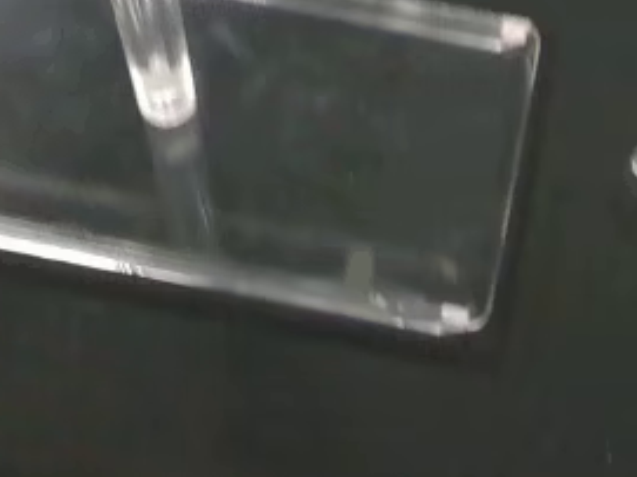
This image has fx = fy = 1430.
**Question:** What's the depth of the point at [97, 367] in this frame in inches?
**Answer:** 14.8 inches.

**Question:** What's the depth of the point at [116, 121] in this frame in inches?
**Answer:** 15.8 inches.

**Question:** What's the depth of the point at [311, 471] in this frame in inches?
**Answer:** 14.4 inches.

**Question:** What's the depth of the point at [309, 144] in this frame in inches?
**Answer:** 15.7 inches.

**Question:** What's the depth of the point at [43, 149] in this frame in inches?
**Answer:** 15.7 inches.

